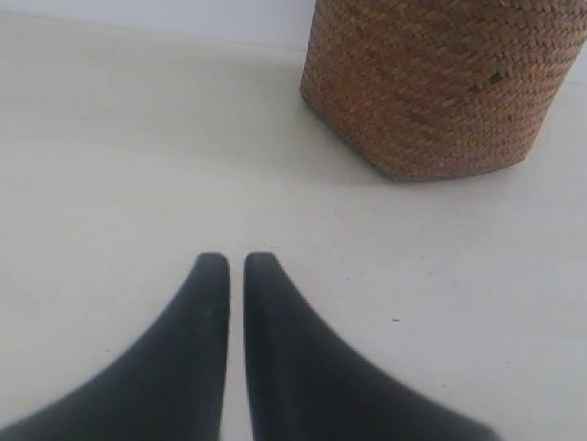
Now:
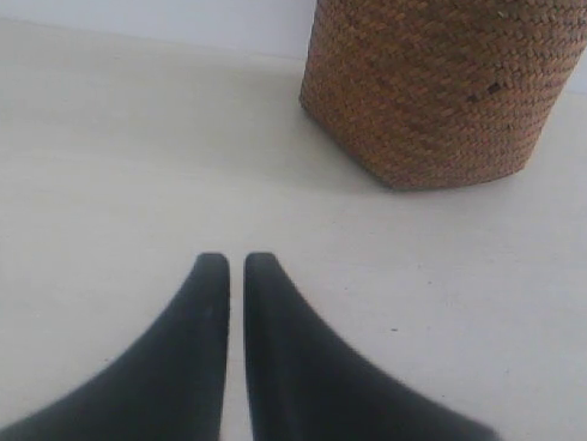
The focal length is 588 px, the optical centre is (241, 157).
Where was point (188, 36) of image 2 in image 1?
[188, 27]
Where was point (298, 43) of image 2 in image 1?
[299, 34]
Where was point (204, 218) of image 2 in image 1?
[204, 210]
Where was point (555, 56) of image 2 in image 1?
[557, 46]
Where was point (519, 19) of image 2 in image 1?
[521, 8]
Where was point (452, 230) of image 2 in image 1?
[453, 221]
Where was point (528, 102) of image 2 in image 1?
[530, 92]
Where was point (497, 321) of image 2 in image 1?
[498, 312]
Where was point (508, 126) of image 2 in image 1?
[509, 116]
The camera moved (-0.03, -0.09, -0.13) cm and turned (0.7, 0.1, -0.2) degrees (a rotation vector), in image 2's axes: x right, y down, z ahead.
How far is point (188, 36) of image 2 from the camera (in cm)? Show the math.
In image 1: (188, 27)
Lens distortion: small
With the camera's turn undone = (188, 27) rotated by (-0.7, -0.1, 0.2) degrees = (188, 34)
Shift in y = 34 - 36 = -2 px, too small to triangulate
Estimated depth ≈ 67.3 cm
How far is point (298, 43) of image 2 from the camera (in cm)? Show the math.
In image 1: (299, 34)
Lens distortion: small
With the camera's turn undone = (299, 34) rotated by (-0.7, -0.1, 0.2) degrees = (298, 42)
Shift in y = 42 - 43 = -1 px, too small to triangulate
Estimated depth ≈ 68.4 cm
